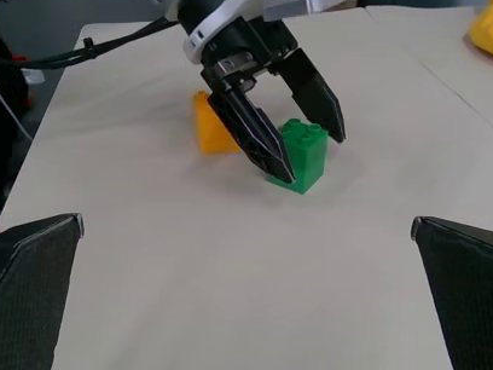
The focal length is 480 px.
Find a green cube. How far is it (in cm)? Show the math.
Pixel: (306, 140)
Edge pixels: (291, 190), (309, 124)
Span in pixels = √((309 − 291)² + (190 − 124)²) = 68 px
True span ≈ 4.6 cm
Distance = focal length × true span ÷ span in pixels = 480 × 4.6 ÷ 68 = 32.5 cm
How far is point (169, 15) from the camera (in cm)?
32.8
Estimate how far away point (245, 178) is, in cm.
34.4
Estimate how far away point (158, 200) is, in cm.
32.5
